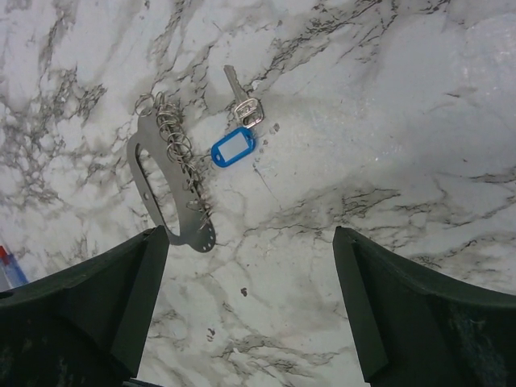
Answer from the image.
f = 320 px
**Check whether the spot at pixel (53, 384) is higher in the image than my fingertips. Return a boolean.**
False

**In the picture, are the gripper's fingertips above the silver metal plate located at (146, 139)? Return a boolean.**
False

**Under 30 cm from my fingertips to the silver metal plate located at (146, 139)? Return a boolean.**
True

